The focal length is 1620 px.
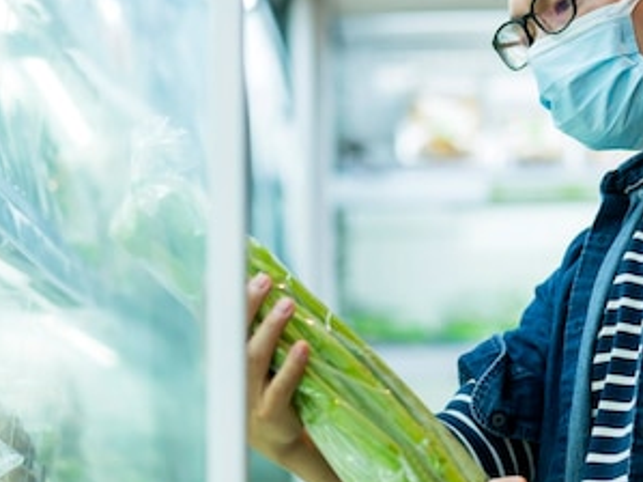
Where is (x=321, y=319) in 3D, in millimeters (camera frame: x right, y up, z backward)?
(0, -79, -1637)

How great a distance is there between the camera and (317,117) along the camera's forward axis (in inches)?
145

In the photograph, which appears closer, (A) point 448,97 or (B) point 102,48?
(B) point 102,48

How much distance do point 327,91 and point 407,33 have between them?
41cm

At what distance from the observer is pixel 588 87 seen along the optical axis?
5.93 ft

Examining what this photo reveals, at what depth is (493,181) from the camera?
3.83m

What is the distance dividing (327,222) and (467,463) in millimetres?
2142

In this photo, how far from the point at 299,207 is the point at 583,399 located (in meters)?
1.91

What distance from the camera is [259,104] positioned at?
110 inches

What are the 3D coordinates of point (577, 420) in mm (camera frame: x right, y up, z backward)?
(275, -193, -1738)

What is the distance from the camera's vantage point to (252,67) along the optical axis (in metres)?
2.67

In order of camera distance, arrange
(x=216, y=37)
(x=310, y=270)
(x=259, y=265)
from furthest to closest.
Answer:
(x=310, y=270) > (x=259, y=265) > (x=216, y=37)

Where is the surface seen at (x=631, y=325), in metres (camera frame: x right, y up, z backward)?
(0.33, -0.09, -1.72)

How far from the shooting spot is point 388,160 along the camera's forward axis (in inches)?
156

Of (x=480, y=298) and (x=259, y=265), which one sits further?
(x=480, y=298)

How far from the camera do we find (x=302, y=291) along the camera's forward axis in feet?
5.37

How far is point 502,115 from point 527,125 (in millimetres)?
102

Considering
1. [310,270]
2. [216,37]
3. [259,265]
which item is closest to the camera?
[216,37]

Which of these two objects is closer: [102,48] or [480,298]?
[102,48]

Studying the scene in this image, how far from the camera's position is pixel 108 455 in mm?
1423

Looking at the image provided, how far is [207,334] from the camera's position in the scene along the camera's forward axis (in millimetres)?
1337

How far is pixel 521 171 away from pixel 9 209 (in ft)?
8.96

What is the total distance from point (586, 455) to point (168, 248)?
0.55m
